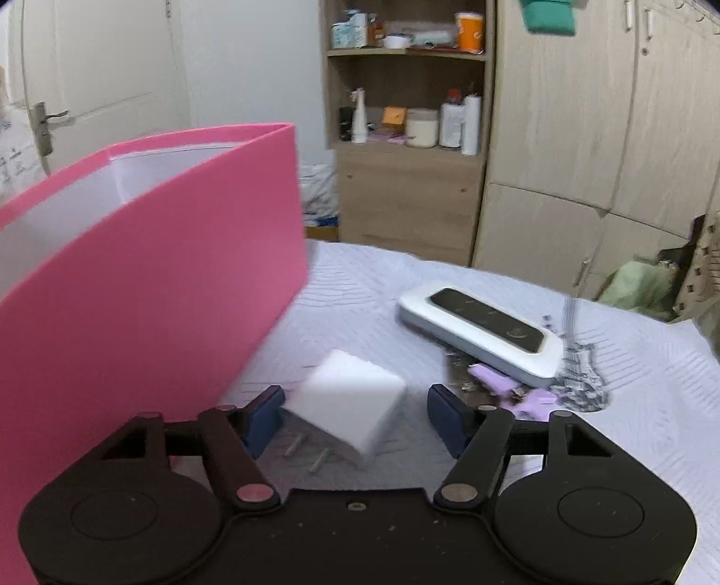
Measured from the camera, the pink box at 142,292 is 11.2 cm away.
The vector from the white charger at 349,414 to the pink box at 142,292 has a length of 9.6 cm.
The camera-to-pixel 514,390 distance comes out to 15.9 cm.
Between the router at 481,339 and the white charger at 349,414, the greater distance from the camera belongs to the router.
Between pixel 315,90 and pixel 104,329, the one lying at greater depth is pixel 315,90.
